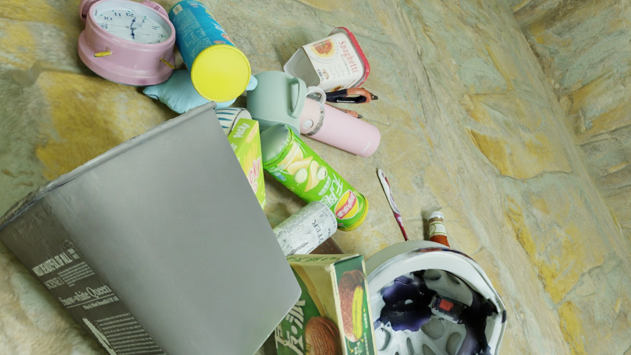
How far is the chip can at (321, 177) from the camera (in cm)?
68.9
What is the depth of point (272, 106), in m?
0.662
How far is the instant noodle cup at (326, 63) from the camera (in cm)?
85.1
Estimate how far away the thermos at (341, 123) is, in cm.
81.6
